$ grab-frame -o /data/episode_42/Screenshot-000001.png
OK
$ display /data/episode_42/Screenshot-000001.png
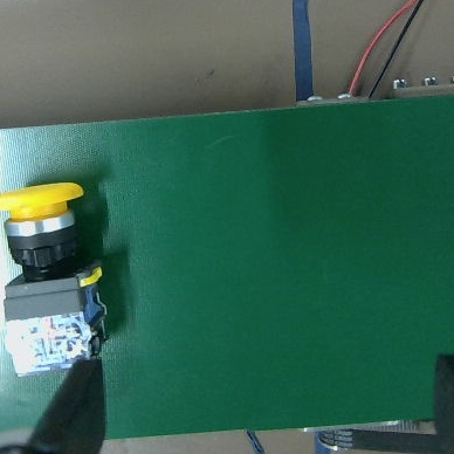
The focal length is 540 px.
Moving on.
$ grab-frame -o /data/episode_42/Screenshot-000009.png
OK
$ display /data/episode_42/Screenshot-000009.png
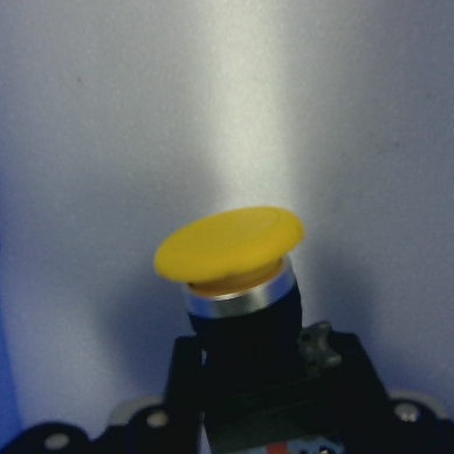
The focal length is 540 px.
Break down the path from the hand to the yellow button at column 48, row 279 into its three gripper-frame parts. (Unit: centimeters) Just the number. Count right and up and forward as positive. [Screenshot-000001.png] (-9.0, 0.2, 8.0)
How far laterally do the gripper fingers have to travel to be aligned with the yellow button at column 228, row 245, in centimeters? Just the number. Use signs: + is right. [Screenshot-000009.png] -1.1
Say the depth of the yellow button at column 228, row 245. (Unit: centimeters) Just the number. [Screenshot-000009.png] 14.4
